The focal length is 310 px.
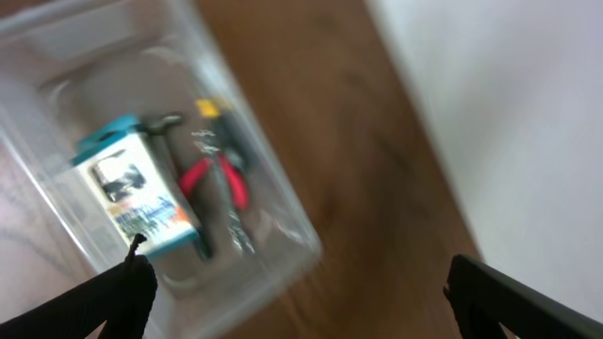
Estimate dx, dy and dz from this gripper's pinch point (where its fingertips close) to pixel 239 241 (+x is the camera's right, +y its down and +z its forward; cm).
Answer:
(-7.7, 6.1, 30.6)

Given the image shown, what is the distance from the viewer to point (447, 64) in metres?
0.420

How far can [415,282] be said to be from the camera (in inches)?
19.74

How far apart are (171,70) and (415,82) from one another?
0.361m

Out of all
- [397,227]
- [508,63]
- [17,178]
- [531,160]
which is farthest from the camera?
[397,227]

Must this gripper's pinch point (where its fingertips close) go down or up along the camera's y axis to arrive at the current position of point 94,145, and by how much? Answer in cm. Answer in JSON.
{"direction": "up", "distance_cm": 5.9}

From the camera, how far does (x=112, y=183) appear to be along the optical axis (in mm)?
321

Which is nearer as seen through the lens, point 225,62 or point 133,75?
point 133,75

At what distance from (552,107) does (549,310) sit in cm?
36.9

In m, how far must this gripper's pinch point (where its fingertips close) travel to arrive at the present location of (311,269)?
0.360

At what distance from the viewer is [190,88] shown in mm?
385

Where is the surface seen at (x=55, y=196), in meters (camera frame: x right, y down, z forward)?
(-0.267, 0.031, 0.332)

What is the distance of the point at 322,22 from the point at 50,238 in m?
0.443

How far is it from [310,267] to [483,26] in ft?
1.236

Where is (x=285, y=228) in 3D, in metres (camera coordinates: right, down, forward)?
(-0.018, 0.083, 0.424)

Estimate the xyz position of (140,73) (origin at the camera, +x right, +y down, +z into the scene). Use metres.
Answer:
(-0.190, -0.113, 0.365)

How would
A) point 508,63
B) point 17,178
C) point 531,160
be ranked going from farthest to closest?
point 531,160, point 508,63, point 17,178

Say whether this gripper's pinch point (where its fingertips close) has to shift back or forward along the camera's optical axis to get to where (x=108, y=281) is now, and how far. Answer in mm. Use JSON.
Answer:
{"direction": "back", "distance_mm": 21}

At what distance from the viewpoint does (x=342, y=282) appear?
1.489ft

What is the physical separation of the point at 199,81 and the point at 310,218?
9.36 inches

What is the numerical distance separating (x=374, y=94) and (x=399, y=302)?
336 millimetres

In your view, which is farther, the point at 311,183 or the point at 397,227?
the point at 397,227

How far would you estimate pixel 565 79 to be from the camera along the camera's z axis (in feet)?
1.023

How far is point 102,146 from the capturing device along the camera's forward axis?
31.5 cm

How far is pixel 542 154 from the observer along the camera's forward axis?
0.367 metres

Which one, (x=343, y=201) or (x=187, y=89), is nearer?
(x=187, y=89)

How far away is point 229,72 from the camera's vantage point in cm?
40.3
